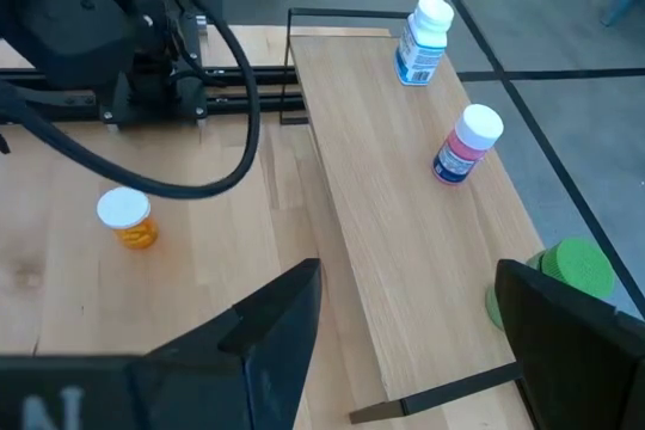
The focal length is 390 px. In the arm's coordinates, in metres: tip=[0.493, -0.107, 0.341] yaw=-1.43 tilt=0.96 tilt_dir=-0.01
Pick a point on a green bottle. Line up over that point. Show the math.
Green bottle: pixel (573, 275)
Spot straight below the gripper: (307, 410)
Gap right in the picture ~ 0.148 m
Gap up in the picture ~ 0.059 m
Picture right, in the arm's axes = (cos(yaw), sin(yaw)) = (cos(-1.43), sin(-1.43)) = (0.140, -0.990)
Picture up, in the arm's axes = (-sin(yaw), cos(yaw)) = (0.990, 0.140)
Move = gap right * picture right + gap up * picture up = 0.148 * (0.140, -0.990) + 0.059 * (0.990, 0.140) = (0.079, -0.138) m
New position = tip + move = (0.493, -0.107) + (0.079, -0.138) = (0.572, -0.245) m
Distance to move = sqrt(0.079**2 + (-0.138)**2) = 0.159 m
Already lined up (within 0.02 m)? 0.159 >= 0.02, so no
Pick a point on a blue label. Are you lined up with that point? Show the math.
Blue label: pixel (421, 42)
Spot straight below the gripper: (307, 410)
Gap right in the picture ~ 0.072 m
Gap up in the picture ~ 0.327 m
Picture right, in the arm's axes = (cos(yaw), sin(yaw)) = (cos(-1.43), sin(-1.43)) = (0.140, -0.990)
Picture up, in the arm's axes = (-sin(yaw), cos(yaw)) = (0.990, 0.140)
Move = gap right * picture right + gap up * picture up = 0.072 * (0.140, -0.990) + 0.327 * (0.990, 0.140) = (0.334, -0.025) m
New position = tip + move = (0.493, -0.107) + (0.334, -0.025) = (0.827, -0.132) m
Distance to move = sqrt(0.334**2 + (-0.025)**2) = 0.335 m
Lined up (within 0.02 m)? 0.335 >= 0.02, so no
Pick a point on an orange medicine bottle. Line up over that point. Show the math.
Orange medicine bottle: pixel (129, 217)
Spot straight below the gripper: (307, 410)
Gap right in the picture ~ -0.196 m
Gap up in the picture ~ 0.156 m
Picture right, in the arm's axes = (cos(yaw), sin(yaw)) = (cos(-1.43), sin(-1.43)) = (0.140, -0.990)
Picture up, in the arm's axes = (-sin(yaw), cos(yaw)) = (0.990, 0.140)
Move = gap right * picture right + gap up * picture up = -0.196 * (0.140, -0.990) + 0.156 * (0.990, 0.140) = (0.127, 0.216) m
New position = tip + move = (0.493, -0.107) + (0.127, 0.216) = (0.620, 0.109) m
Distance to move = sqrt(0.127**2 + 0.216**2) = 0.251 m
Already lined up (within 0.02 m)? 0.251 >= 0.02, so no
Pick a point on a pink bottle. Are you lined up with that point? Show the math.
Pink bottle: pixel (468, 143)
Spot straight below the gripper: (307, 410)
Gap right in the picture ~ 0.109 m
Gap up in the picture ~ 0.196 m
Picture right, in the arm's axes = (cos(yaw), sin(yaw)) = (cos(-1.43), sin(-1.43)) = (0.140, -0.990)
Picture up, in the arm's axes = (-sin(yaw), cos(yaw)) = (0.990, 0.140)
Move = gap right * picture right + gap up * picture up = 0.109 * (0.140, -0.990) + 0.196 * (0.990, 0.140) = (0.209, -0.080) m
New position = tip + move = (0.493, -0.107) + (0.209, -0.080) = (0.702, -0.187) m
Distance to move = sqrt(0.209**2 + (-0.080)**2) = 0.224 m
Lined up (within 0.02 m)? 0.224 >= 0.02, so no
